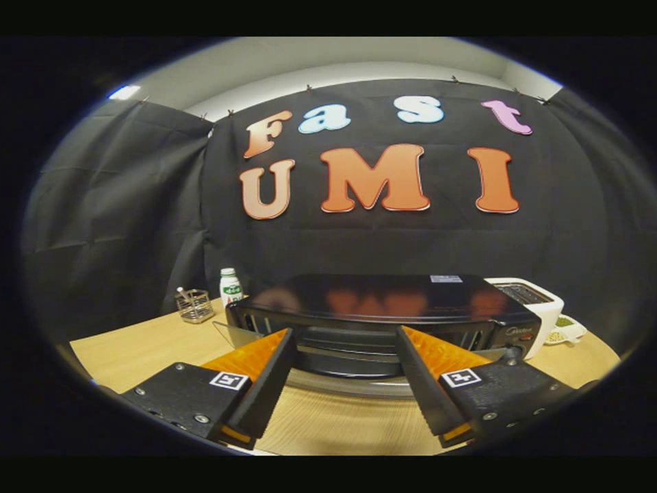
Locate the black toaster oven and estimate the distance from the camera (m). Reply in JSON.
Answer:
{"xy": [380, 297], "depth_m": 0.291}

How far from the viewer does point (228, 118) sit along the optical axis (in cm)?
85.2

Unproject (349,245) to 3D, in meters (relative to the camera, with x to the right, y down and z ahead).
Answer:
(0.070, -0.004, 0.740)

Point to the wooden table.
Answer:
(134, 349)

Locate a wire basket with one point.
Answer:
(196, 306)

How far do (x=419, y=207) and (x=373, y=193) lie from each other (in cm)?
15.9

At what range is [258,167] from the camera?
833 millimetres

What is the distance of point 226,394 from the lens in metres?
0.059

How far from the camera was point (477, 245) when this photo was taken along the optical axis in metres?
0.592

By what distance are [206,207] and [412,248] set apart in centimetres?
94.9

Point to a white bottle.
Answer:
[230, 286]

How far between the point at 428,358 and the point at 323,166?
0.748 meters

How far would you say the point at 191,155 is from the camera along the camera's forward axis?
84.7 cm

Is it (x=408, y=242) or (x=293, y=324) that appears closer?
(x=293, y=324)

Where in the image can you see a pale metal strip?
[347, 385]

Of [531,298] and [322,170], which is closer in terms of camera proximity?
[531,298]

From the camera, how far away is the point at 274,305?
28.0cm

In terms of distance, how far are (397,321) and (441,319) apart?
0.047 meters

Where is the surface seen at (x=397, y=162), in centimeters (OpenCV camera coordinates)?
(21.5, -31.1, 63.5)

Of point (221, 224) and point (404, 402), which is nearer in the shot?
point (404, 402)

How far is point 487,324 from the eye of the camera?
173mm

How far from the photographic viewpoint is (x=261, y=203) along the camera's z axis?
0.852m

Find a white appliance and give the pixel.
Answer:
(538, 297)
